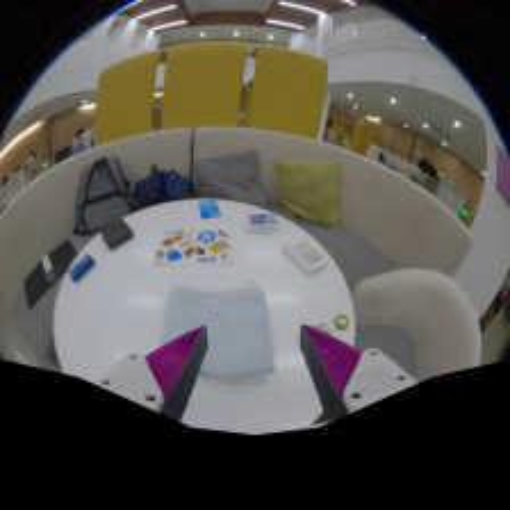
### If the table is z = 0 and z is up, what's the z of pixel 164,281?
Its height is 0.0 cm.

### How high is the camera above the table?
The camera is at 36.0 cm.

